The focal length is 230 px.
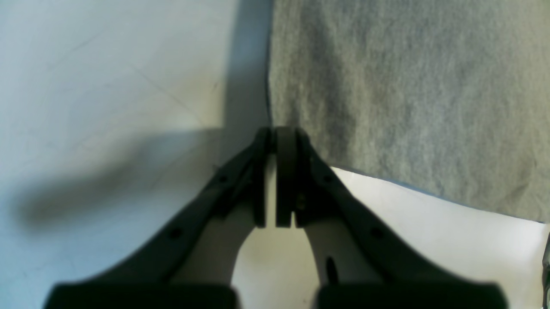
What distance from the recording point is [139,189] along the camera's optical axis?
0.323ft

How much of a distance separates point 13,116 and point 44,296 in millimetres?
68

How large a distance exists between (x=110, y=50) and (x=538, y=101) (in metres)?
0.351

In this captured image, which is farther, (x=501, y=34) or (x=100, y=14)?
(x=501, y=34)

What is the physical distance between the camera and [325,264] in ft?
0.262

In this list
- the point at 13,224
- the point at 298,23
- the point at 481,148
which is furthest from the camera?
the point at 481,148

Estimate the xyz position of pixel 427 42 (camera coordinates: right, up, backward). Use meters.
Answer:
(0.107, 0.083, -0.167)

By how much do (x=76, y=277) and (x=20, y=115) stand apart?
0.214 feet

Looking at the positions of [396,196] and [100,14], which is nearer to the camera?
[100,14]

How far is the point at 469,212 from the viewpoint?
0.191m

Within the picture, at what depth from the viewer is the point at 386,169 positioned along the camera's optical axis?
154 mm

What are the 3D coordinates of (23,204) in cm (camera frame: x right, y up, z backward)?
(-9.5, -1.8, -8.5)

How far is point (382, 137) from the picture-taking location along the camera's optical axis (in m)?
0.151

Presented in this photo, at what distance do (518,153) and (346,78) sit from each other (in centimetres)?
20.7

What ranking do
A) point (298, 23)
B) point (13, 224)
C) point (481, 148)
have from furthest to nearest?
point (481, 148) > point (298, 23) > point (13, 224)

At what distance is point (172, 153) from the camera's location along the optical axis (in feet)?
0.339

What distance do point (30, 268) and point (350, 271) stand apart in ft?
0.379

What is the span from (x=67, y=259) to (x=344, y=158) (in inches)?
5.32

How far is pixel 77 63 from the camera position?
0.091m

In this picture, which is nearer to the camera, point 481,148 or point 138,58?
point 138,58

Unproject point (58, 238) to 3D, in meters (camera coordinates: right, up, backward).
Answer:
(-0.085, -0.031, -0.089)

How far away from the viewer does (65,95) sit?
8.9cm

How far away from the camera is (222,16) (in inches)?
4.37
